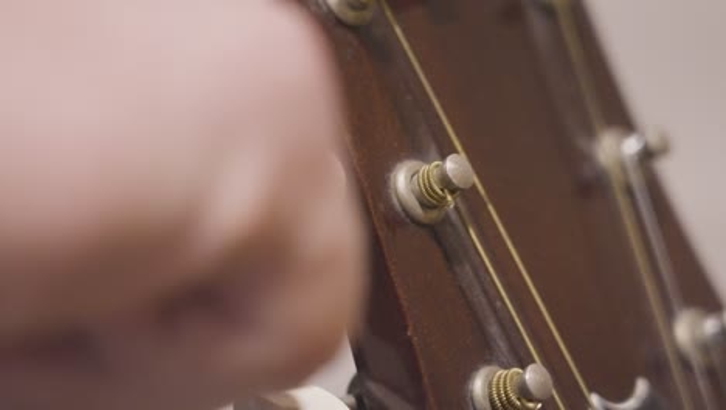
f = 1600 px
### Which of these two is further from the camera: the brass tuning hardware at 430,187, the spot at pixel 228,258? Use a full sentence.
Of the brass tuning hardware at 430,187 and the spot at pixel 228,258, the more remote from the camera is the brass tuning hardware at 430,187.

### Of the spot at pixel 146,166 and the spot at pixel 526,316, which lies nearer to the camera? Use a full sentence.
Of the spot at pixel 146,166 and the spot at pixel 526,316, the camera is closer to the spot at pixel 146,166.

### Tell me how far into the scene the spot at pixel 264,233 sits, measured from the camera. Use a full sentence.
The camera sees the spot at pixel 264,233 at a depth of 7.6 inches.

